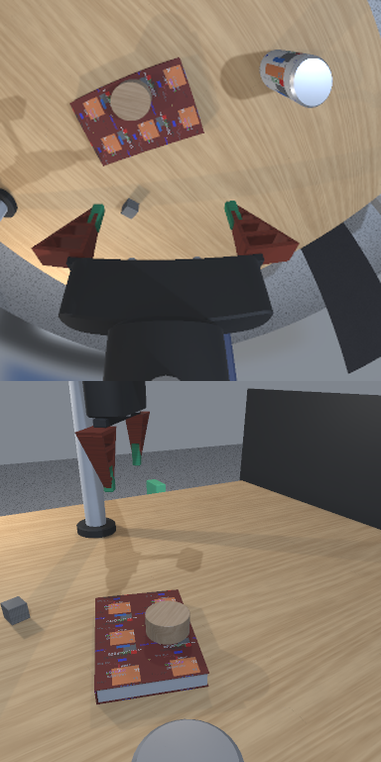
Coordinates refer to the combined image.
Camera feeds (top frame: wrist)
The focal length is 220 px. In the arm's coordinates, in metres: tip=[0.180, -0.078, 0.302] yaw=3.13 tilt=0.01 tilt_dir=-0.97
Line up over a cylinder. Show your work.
Cylinder: pixel (131, 99)
Going straight down, the gripper lands at: (164, 115)
Offset right in the image ≈ -0.047 m
Offset up in the image ≈ 0.034 m
Image right, in the arm's axes = (cos(yaw), sin(yaw)) = (cos(3.13), sin(3.13)) = (-1.000, 0.012)
Image up, in the arm's axes = (-sin(yaw), cos(yaw)) = (-0.012, -1.000)
Move = offset right * image right + offset up * image up = -0.047 * (-1.000, 0.012) + 0.034 * (-0.012, -1.000) = (0.047, -0.035) m
New position = tip + move = (0.180, -0.078) + (0.047, -0.035) = (0.227, -0.113) m
Distance to move = sqrt(0.047^2 + (-0.035)^2) = 0.059 m
Already lined up (within 0.02 m)? 0.059 >= 0.02, so no
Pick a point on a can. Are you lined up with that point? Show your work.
Can: pixel (297, 77)
Going straight down, the gripper lands at: (164, 115)
Offset right in the image ≈ 0.168 m
Offset up in the image ≈ 0.087 m
Image right, in the arm's axes = (cos(yaw), sin(yaw)) = (cos(3.13), sin(3.13)) = (-1.000, 0.012)
Image up, in the arm's axes = (-sin(yaw), cos(yaw)) = (-0.012, -1.000)
Move = offset right * image right + offset up * image up = 0.168 * (-1.000, 0.012) + 0.087 * (-0.012, -1.000) = (-0.169, -0.085) m
New position = tip + move = (0.180, -0.078) + (-0.169, -0.085) = (0.011, -0.163) m
Distance to move = sqrt((-0.169)^2 + (-0.085)^2) = 0.189 m
Lined up (within 0.02 m)? 0.189 >= 0.02, so no
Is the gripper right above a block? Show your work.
Block: pixel (130, 208)
Going straight down, the gripper lands at: (164, 115)
Offset right in the image ≈ -0.076 m
Offset up in the image ≈ -0.193 m
Image right, in the arm's axes = (cos(yaw), sin(yaw)) = (cos(3.13), sin(3.13)) = (-1.000, 0.012)
Image up, in the arm's axes = (-sin(yaw), cos(yaw)) = (-0.012, -1.000)
Move = offset right * image right + offset up * image up = -0.076 * (-1.000, 0.012) + (-0.193) * (-0.012, -1.000) = (0.078, 0.192) m
New position = tip + move = (0.180, -0.078) + (0.078, 0.192) = (0.258, 0.114) m
Distance to move = sqrt(0.078^2 + 0.192^2) = 0.207 m
Lined up (within 0.02 m)? 0.207 >= 0.02, so no
